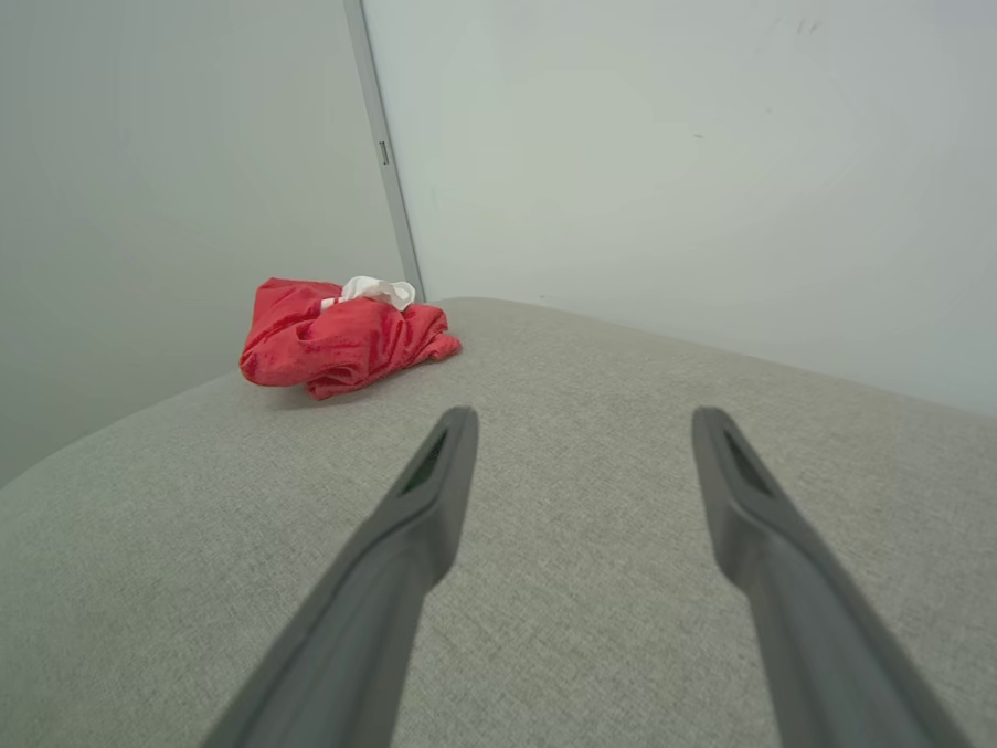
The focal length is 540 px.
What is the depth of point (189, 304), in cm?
77.0
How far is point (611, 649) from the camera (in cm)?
21.3
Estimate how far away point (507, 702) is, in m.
0.20
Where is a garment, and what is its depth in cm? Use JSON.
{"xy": [338, 338], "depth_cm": 39.5}
